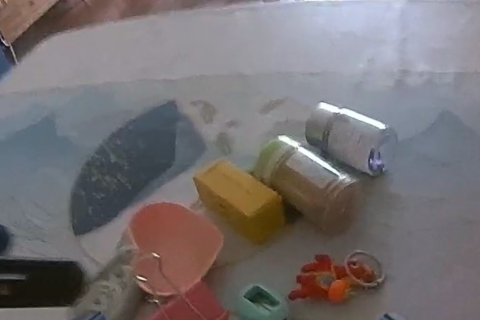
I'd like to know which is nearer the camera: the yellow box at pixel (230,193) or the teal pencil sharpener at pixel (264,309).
The teal pencil sharpener
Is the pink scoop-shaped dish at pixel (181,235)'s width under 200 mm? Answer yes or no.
Yes
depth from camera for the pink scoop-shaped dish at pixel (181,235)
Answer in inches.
About 14.4 in
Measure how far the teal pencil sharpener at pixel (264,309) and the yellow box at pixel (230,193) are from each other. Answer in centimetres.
About 9.7 cm
